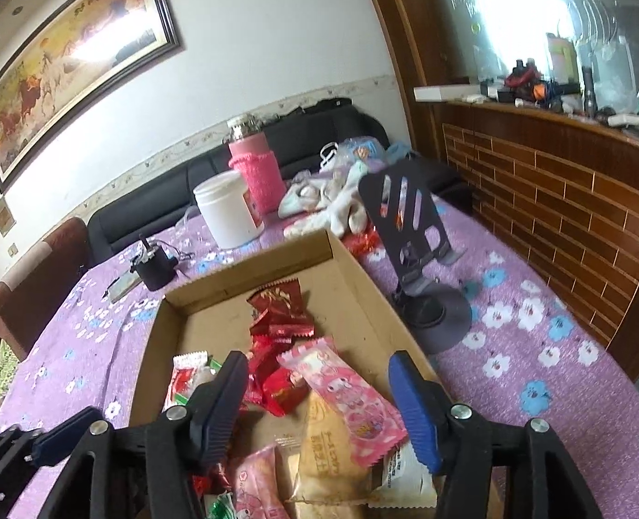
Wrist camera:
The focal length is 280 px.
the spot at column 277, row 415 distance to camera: 6.4 inches
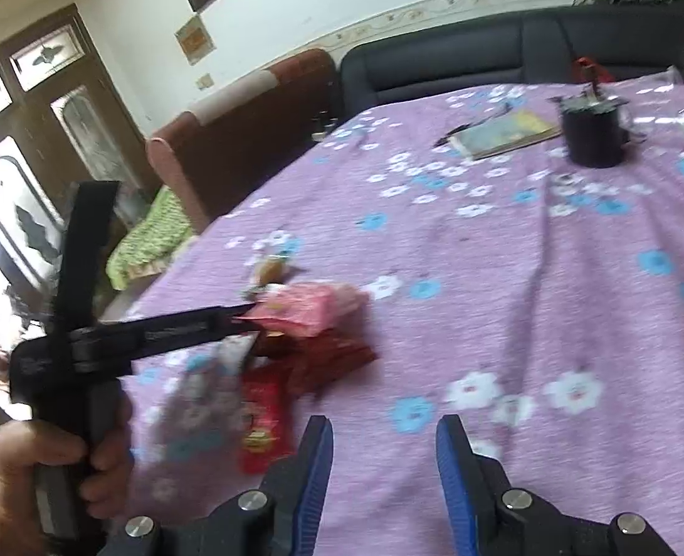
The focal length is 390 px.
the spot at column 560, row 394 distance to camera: 5.7 inches
